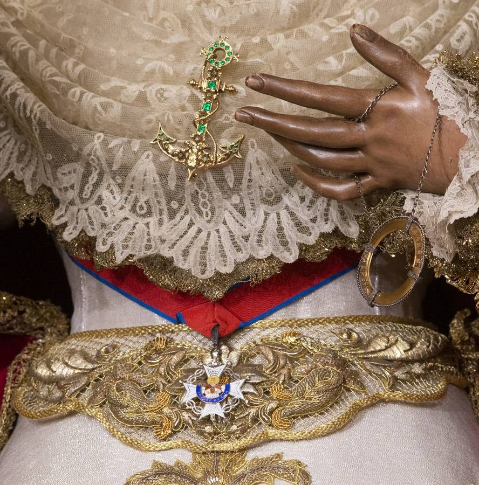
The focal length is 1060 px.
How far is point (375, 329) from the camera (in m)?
0.894
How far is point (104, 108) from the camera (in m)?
0.853
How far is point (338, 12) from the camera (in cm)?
86.2
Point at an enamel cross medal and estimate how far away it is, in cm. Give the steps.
Pixel: (213, 386)
Edge pixels: (207, 415), (219, 327)
Span in the image = sqrt((219 - 207)**2 + (415 - 327)**2) = 89 px
Real span ~ 7.1 cm
Distance from the camera = focal length * real span / span in the image = 1060 * 7.1 / 89 = 84.6 cm
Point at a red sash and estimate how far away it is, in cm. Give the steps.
Pixel: (234, 299)
Edge pixels: (75, 262), (355, 264)
Span in the image = sqrt((355 - 75)**2 + (264 - 262)**2) = 280 px
Real span ~ 23.7 cm
Distance from the camera = focal length * real span / span in the image = 1060 * 23.7 / 280 = 89.7 cm
